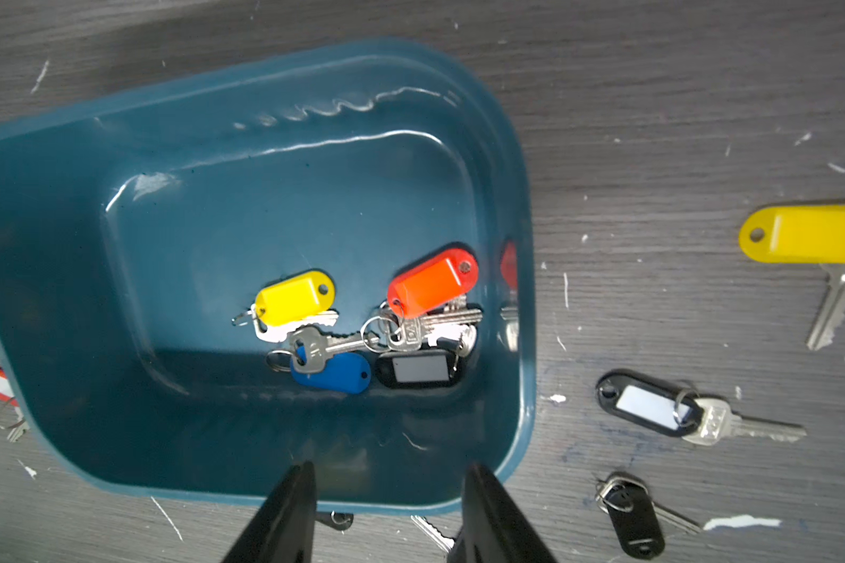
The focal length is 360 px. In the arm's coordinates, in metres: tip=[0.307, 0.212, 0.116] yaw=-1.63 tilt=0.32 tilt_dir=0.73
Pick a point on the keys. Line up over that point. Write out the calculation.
Keys: at (405, 333)
Spot straight below the gripper: (443, 334)
Offset right in the image ≈ -0.020 m
Offset up in the image ≈ -0.001 m
Image right, in the arm's axes = (cos(yaw), sin(yaw)) = (cos(-1.63), sin(-1.63)) = (-0.059, -0.998)
Image up, in the arm's axes = (-sin(yaw), cos(yaw)) = (0.998, -0.059)
Move = offset right · image right + offset up · image up = -0.020 · (-0.059, -0.998) + (-0.001) · (0.998, -0.059) = (0.000, 0.020) m
Goal = tip + move = (0.307, 0.212) + (0.000, 0.020) = (0.307, 0.232) m
Length of the move = √(0.000² + 0.020²) = 0.02000 m
Already lined up (within 0.02 m)? 0.02000 ≥ 0.02, so no
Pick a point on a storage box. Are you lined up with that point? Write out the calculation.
Storage box: at (41, 287)
Spot straight below the gripper: (443, 334)
Offset right in the image ≈ -0.190 m
Offset up in the image ≈ 0.024 m
Image right, in the arm's axes = (cos(yaw), sin(yaw)) = (cos(-1.63), sin(-1.63)) = (-0.059, -0.998)
Image up, in the arm's axes = (-sin(yaw), cos(yaw)) = (0.998, -0.059)
Move = offset right · image right + offset up · image up = -0.190 · (-0.059, -0.998) + 0.024 · (0.998, -0.059) = (0.035, 0.188) m
Goal = tip + move = (0.307, 0.212) + (0.035, 0.188) = (0.342, 0.400) m
Length of the move = √(0.035² + 0.188²) = 0.191 m
Lined up (within 0.02 m)? 0.191 ≥ 0.02, so no
